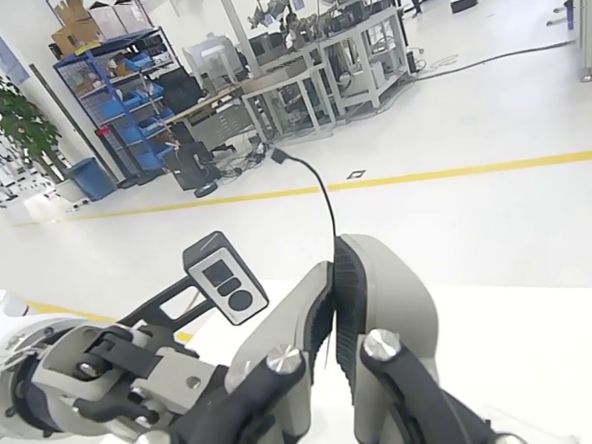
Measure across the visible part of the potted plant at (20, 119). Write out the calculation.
Actual size ≈ 52.6 cm
Edges: (3, 135), (35, 106)
Size in pixels = sqrt((35 - 3)^2 + (135 - 106)^2) = 43 px
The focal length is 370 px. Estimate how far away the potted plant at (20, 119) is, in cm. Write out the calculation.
Distance from the camera = focal length * actual size / size in pixels = 370 * 52.6 / 43 = 452.6 cm
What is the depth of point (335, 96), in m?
3.753
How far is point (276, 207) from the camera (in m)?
2.743
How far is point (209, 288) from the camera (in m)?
0.262
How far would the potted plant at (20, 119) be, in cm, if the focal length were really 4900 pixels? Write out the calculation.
Distance from the camera = focal length * actual size / size in pixels = 4900 * 52.6 / 43 = 5994.0 cm
